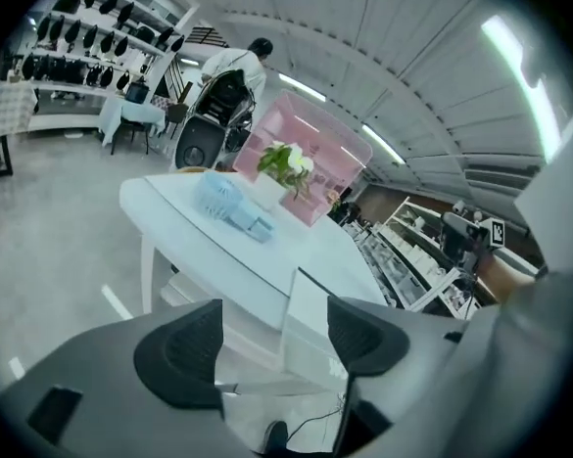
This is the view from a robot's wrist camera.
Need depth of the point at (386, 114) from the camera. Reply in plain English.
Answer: Seen from the camera, the point at (386, 114) lies at a depth of 218.4 cm.
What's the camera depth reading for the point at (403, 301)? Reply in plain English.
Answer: The point at (403, 301) has a depth from the camera of 153.0 cm.
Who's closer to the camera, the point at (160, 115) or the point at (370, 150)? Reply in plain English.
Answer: In the depth comparison of the point at (160, 115) and the point at (370, 150), the closer one is the point at (370, 150).
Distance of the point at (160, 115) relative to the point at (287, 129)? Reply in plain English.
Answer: As the crow flies, the point at (287, 129) to the point at (160, 115) is 209.3 cm.
